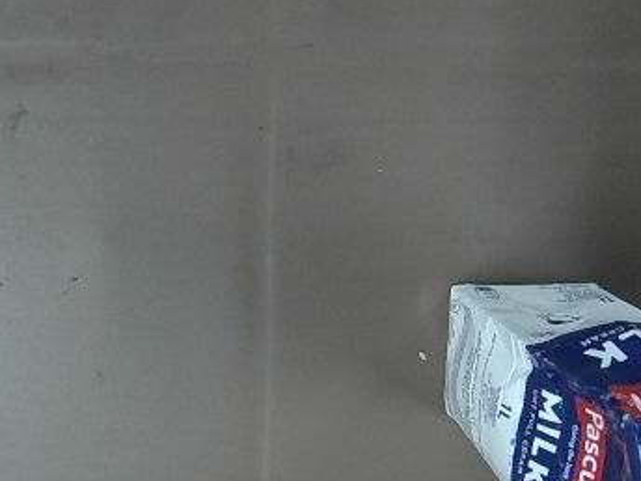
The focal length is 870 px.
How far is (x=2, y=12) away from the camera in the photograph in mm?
401

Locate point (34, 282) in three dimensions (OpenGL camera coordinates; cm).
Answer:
(-14.2, -2.0, -42.0)

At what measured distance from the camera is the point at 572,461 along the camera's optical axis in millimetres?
312

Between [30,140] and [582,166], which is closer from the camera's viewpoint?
[30,140]

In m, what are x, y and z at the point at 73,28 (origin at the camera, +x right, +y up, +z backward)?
(-0.116, 0.099, -0.407)

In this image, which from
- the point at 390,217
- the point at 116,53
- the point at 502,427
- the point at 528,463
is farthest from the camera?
the point at 390,217

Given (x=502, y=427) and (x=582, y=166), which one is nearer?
(x=502, y=427)

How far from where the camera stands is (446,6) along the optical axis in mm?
428

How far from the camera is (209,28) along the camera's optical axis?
0.415m

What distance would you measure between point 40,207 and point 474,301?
8.45 inches

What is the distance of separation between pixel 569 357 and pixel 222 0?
0.735 ft

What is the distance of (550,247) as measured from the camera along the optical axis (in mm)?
452

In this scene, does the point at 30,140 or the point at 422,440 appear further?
the point at 422,440

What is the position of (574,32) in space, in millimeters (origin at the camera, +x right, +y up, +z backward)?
(120, 98, -438)

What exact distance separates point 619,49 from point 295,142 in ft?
0.527

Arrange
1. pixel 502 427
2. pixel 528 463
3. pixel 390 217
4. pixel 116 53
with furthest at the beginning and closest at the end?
1. pixel 390 217
2. pixel 116 53
3. pixel 502 427
4. pixel 528 463

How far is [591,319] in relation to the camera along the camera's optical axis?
0.364 meters

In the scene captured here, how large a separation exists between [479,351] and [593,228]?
102mm

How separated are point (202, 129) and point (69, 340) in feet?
0.409

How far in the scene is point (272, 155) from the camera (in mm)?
427

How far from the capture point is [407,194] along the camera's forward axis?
0.438 meters

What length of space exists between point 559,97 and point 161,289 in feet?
0.706

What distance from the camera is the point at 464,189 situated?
0.442m
